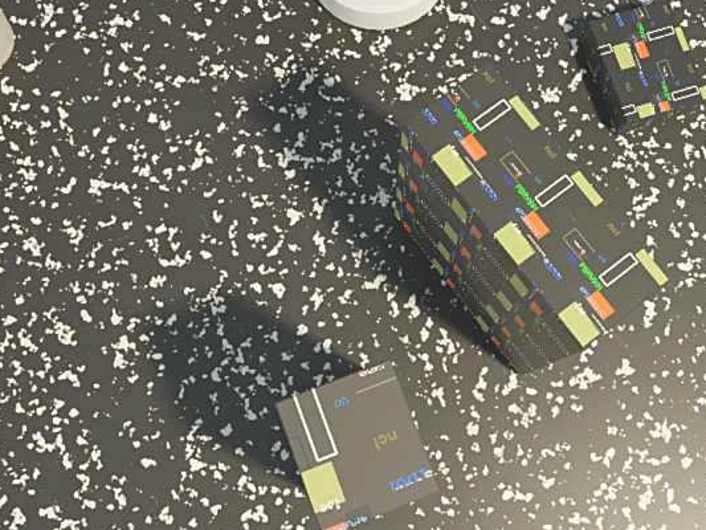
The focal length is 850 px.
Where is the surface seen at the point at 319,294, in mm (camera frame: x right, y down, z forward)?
(-25, 23, 654)

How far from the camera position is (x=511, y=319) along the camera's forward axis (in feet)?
1.778

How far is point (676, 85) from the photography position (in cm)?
64.8

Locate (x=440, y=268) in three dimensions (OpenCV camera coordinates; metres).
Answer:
(0.066, 0.003, 0.639)

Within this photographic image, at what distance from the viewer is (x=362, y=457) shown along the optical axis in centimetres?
44.1

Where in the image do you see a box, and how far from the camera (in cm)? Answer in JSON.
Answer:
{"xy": [643, 66], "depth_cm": 65.1}

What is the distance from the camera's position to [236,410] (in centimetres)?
63.8

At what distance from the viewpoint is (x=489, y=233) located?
1.505ft

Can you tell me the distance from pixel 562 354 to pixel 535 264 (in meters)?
0.067

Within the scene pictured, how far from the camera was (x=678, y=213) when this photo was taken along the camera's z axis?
0.659 metres

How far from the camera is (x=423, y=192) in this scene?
533mm

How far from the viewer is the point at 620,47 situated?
0.655m
